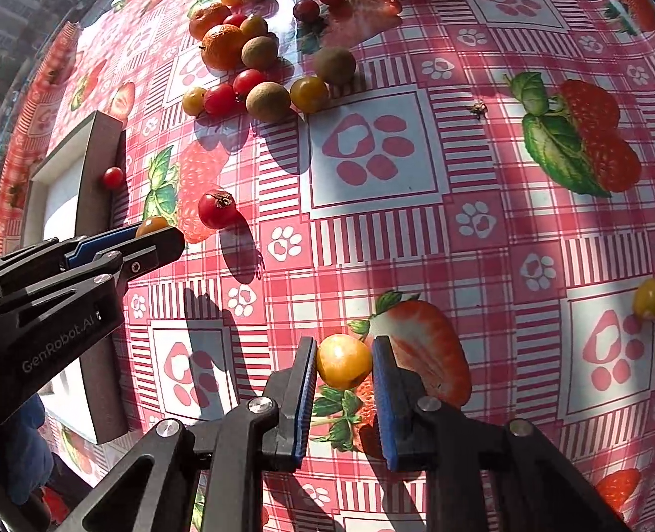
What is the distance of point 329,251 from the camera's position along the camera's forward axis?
0.15 meters

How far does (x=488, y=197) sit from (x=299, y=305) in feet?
0.35

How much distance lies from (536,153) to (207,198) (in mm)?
172

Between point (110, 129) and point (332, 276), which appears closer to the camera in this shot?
point (332, 276)

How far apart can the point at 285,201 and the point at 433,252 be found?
0.08 meters

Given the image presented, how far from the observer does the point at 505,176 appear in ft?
0.42

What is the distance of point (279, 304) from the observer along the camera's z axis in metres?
0.16

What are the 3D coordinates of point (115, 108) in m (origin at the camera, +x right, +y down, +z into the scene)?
(-0.223, -0.163, 0.233)

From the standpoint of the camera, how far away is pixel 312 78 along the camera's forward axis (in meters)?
0.14

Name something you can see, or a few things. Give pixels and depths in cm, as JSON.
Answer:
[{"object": "yellow cherry tomato", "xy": [344, 361], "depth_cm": 10.5}, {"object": "strawberry-print oilcloth", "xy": [501, 208], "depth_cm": 12.7}]

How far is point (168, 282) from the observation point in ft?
0.60

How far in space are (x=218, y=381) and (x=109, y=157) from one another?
211 millimetres

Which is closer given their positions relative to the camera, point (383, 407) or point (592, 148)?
point (383, 407)

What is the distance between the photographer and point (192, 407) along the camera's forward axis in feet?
0.56

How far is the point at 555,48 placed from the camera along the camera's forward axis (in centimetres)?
11.7

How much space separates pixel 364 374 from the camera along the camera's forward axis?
10.6cm

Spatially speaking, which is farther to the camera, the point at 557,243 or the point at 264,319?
the point at 264,319

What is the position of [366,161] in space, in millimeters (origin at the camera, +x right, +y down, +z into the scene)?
(19, -52, 148)
